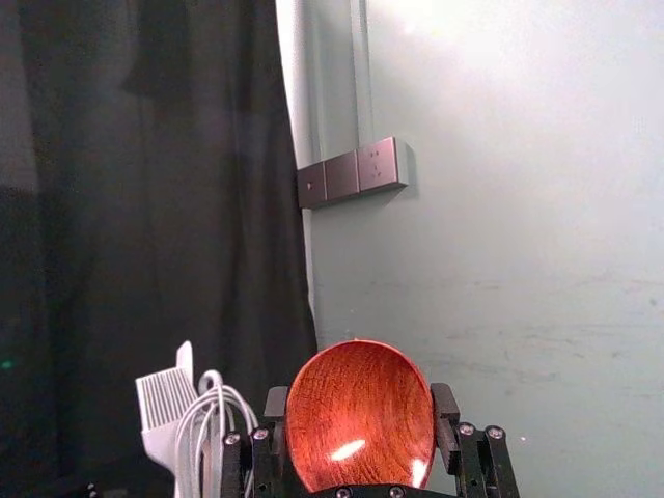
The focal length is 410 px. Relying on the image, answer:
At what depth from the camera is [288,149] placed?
2.852 feet

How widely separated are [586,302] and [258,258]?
1.868ft

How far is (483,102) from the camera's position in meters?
0.646

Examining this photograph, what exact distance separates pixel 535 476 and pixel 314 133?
74.1 cm

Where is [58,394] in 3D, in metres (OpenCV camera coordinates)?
(-0.422, 0.224, 0.626)

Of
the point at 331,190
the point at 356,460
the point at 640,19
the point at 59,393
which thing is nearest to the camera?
the point at 356,460

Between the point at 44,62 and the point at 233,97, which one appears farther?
the point at 233,97

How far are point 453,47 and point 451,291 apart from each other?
0.408m

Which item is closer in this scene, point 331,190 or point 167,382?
point 167,382

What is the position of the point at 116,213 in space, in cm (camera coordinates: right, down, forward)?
(-36.4, -6.3, 69.0)

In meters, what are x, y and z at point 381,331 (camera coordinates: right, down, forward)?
(0.097, 0.159, 0.795)

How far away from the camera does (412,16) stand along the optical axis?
724mm

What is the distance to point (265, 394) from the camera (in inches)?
32.05

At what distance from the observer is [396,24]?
746 millimetres

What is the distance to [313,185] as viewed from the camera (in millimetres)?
842

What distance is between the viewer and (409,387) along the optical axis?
159 mm

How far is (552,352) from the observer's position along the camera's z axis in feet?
1.938

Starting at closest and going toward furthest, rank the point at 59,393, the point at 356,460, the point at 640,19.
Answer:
the point at 356,460 < the point at 640,19 < the point at 59,393

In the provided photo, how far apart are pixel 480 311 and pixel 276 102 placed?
585mm

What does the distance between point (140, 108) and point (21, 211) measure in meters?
0.256

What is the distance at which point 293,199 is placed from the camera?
0.869 metres

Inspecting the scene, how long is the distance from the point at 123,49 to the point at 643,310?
2.939ft

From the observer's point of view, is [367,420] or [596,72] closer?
[367,420]
